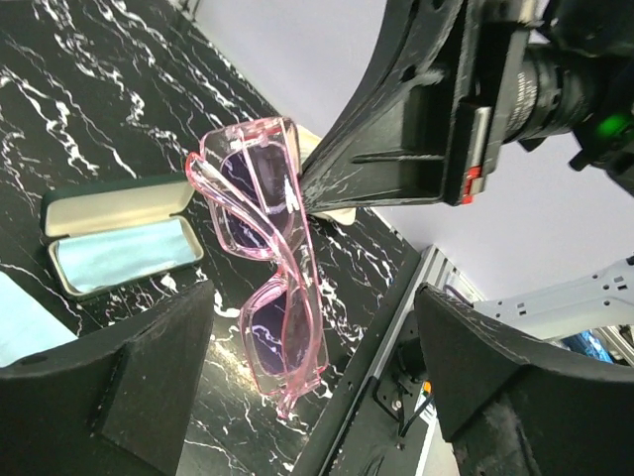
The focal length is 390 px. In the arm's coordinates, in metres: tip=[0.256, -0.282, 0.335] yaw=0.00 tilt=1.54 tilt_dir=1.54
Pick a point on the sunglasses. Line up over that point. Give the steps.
Sunglasses: at (264, 233)
Spot straight below the gripper: (126, 436)
Offset right in the image ~ -0.016 m (measured in the arm's xy plane; from this camera angle, the point appears right of the landing spot)
Offset up in the image ~ 0.032 m
Image right, in the arm's axes = (cos(yaw), sin(yaw)) = (cos(0.00), sin(0.00)) = (1.000, 0.000)
Image up, in the arm's axes = (-sin(yaw), cos(yaw)) = (0.000, 1.000)
Move = offset right * image right + offset up * image up = -0.016 * (1.000, 0.000) + 0.032 * (0.000, 1.000) = (-0.016, 0.032) m
Goal = tip + move = (0.256, -0.282) + (-0.016, 0.032) = (0.240, -0.250) m
Distance to move = sqrt((-0.016)**2 + 0.032**2) = 0.036 m
Lined up already (within 0.02 m)? 0.036 >= 0.02, so no
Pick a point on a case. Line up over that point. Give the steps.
Case: at (119, 242)
Spot straight below the gripper: (126, 436)
Offset right in the image ~ -0.067 m
Offset up in the image ~ 0.195 m
Image right, in the arm's axes = (cos(yaw), sin(yaw)) = (cos(0.00), sin(0.00)) = (1.000, 0.000)
Image up, in the arm's axes = (-sin(yaw), cos(yaw)) = (0.000, 1.000)
Move = offset right * image right + offset up * image up = -0.067 * (1.000, 0.000) + 0.195 * (0.000, 1.000) = (-0.067, 0.195) m
Goal = tip + move = (0.256, -0.282) + (-0.067, 0.195) = (0.189, -0.087) m
Distance to move = sqrt((-0.067)**2 + 0.195**2) = 0.206 m
Lined up already (within 0.02 m)? 0.206 >= 0.02, so no
